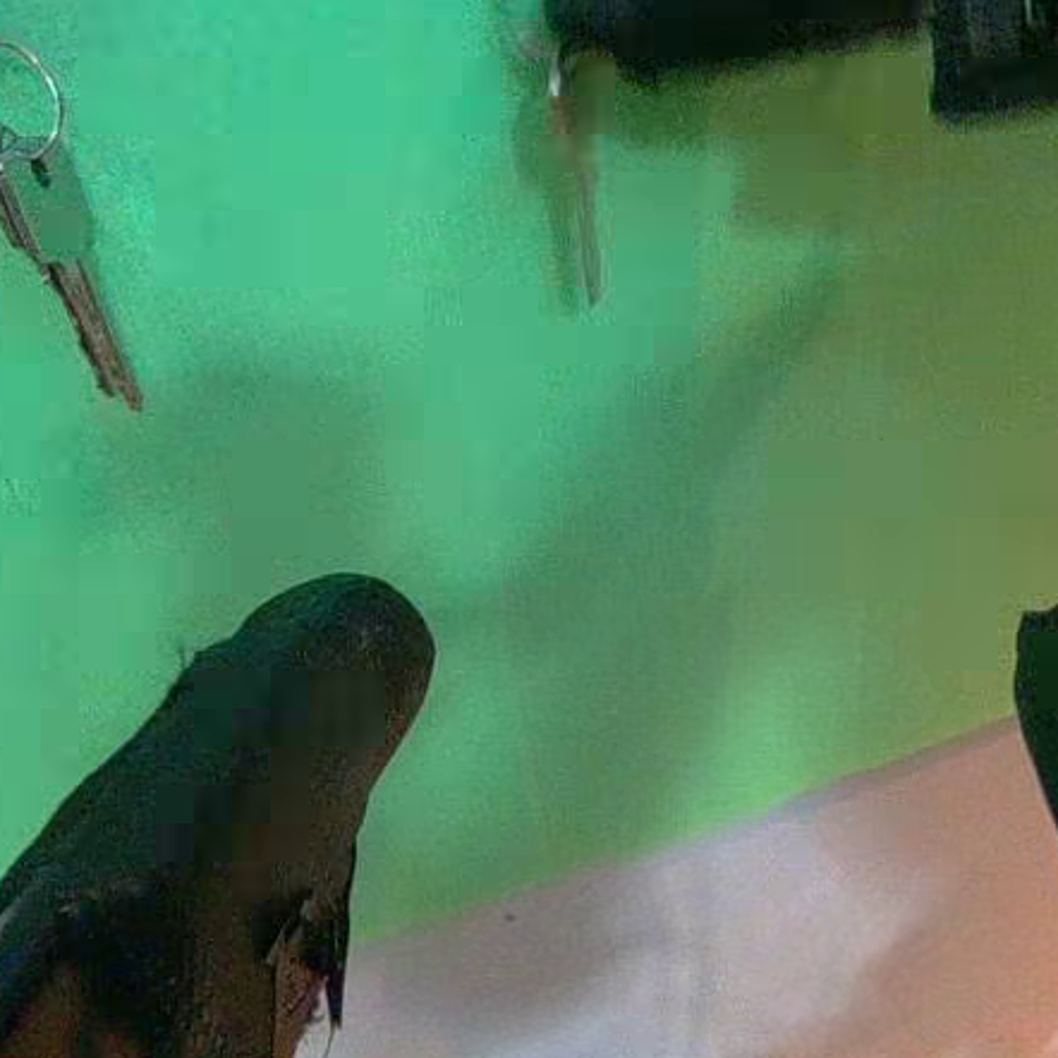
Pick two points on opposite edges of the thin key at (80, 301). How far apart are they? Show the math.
Real size ≈ 5.4 cm
Endpoints: (9, 130), (121, 397)
Apparent size = √((121 - 9)² + (397 - 130)²) = 290 px
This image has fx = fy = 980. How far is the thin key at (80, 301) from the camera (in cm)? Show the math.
Distance from the camera = focal length · real size / apparent size = 980 · 5.4 / 290 = 18.2 cm
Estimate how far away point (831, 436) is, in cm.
28.5
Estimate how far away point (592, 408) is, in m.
0.25
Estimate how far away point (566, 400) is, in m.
0.25
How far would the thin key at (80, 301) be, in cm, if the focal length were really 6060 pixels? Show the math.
Distance from the camera = focal length · real size / apparent size = 6060 · 5.4 / 290 = 112.8 cm
